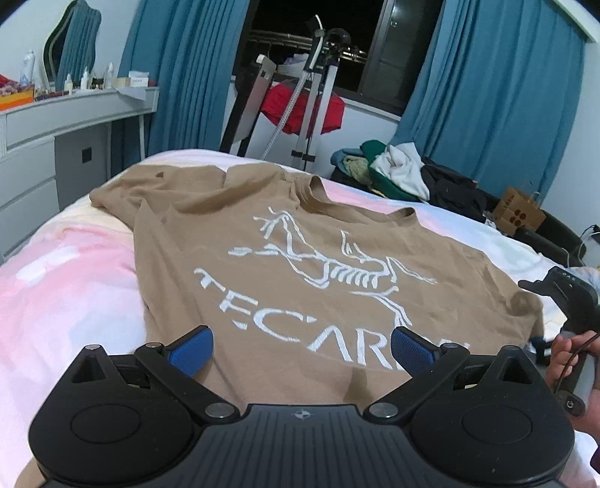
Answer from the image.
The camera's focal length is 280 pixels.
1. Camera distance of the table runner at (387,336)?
Not in frame
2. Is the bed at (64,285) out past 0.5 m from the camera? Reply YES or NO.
NO
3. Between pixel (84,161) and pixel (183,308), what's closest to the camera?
Pixel (183,308)
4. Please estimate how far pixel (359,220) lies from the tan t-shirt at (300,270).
0.186 m
